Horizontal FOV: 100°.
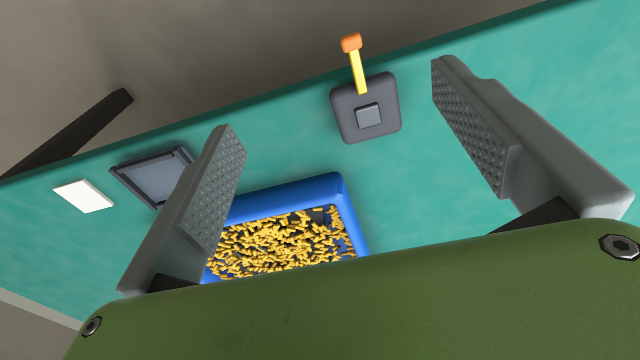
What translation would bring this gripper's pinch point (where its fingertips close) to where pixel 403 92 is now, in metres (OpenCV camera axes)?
(0.104, -0.078, 0.207)

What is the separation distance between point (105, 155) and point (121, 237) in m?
0.224

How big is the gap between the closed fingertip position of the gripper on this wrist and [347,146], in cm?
26.7

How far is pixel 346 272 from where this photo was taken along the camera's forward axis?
4.8 centimetres

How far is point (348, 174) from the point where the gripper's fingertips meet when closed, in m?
0.305

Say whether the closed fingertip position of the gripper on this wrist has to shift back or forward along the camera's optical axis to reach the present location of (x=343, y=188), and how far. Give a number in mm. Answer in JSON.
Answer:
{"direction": "forward", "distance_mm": 272}

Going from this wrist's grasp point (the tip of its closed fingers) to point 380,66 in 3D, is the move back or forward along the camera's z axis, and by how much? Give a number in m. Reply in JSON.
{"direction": "forward", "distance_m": 0.187}

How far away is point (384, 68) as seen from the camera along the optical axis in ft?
1.079

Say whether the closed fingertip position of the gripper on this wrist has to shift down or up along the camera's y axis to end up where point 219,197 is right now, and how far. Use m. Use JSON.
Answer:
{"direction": "down", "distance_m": 0.043}

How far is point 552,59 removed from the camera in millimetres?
322

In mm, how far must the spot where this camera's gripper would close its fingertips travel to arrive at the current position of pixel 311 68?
976

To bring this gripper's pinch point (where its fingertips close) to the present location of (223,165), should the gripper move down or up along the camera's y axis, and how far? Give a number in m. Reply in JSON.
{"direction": "down", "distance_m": 0.028}

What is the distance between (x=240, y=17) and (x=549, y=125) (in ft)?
3.470

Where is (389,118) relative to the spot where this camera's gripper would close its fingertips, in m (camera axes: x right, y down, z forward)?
(0.082, -0.040, 0.190)

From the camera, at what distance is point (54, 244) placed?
57.3 cm

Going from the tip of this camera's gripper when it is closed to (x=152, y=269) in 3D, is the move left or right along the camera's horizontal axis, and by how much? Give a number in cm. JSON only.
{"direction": "left", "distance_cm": 5.6}

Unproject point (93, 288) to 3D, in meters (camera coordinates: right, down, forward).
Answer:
(-0.593, 0.284, 0.706)

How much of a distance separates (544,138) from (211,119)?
38.1 cm

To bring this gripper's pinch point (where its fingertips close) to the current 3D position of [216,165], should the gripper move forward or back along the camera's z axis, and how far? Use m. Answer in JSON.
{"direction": "back", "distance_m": 0.018}

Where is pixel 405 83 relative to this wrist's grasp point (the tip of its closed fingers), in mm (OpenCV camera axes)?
(104, -87, 199)
